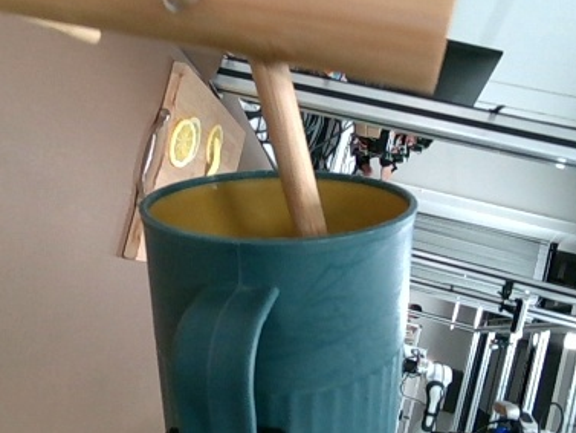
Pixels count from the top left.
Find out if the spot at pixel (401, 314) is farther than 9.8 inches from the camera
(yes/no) No.
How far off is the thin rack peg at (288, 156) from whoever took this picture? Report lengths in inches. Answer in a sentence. The thin rack peg at (288, 156) appears at a camera distance of 6.1 inches.
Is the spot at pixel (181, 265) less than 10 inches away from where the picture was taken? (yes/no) Yes.
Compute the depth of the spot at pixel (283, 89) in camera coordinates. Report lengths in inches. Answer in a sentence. By my estimate, the spot at pixel (283, 89) is 6.0 inches from the camera.
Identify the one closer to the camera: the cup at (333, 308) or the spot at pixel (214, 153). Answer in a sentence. In this photo, of the cup at (333, 308) and the spot at pixel (214, 153), the one closer to the camera is the cup at (333, 308).
